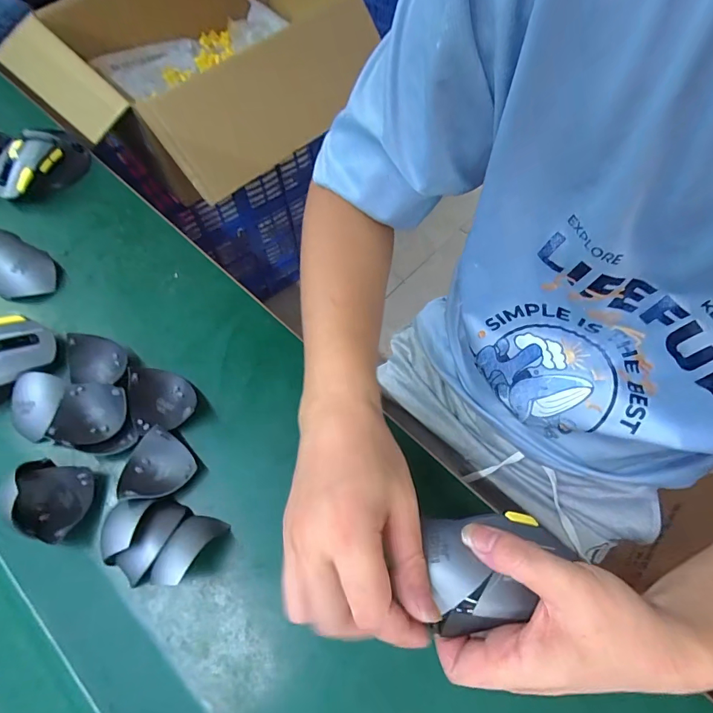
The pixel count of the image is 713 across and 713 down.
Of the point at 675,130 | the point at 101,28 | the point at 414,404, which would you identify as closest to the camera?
the point at 675,130

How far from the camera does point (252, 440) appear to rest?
35.4cm

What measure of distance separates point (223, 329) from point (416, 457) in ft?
0.756

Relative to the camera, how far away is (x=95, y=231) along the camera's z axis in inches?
18.80

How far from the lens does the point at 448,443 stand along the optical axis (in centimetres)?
46.6

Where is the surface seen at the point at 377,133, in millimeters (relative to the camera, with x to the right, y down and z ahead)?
(15, -153, 284)

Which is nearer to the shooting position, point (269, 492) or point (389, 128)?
point (389, 128)

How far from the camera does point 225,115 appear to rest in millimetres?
710

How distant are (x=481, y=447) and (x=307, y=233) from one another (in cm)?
30.1

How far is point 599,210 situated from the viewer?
0.785 feet

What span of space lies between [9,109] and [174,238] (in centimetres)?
40.7

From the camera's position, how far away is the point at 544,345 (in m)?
0.341

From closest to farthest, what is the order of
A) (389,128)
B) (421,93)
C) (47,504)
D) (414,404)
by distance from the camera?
(421,93), (389,128), (47,504), (414,404)

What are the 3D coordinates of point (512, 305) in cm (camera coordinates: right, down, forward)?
(13.4, -4.2, 33.8)

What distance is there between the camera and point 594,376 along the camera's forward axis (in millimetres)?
327

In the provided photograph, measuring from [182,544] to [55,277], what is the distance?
0.335 m

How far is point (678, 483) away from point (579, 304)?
23.1 centimetres

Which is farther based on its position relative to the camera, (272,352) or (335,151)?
(272,352)

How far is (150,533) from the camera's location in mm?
297

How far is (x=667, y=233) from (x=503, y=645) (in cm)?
25.4

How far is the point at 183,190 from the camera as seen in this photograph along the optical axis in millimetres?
849

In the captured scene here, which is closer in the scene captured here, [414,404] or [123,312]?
[123,312]

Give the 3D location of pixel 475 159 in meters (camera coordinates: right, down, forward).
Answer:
(0.079, -0.129, 0.269)
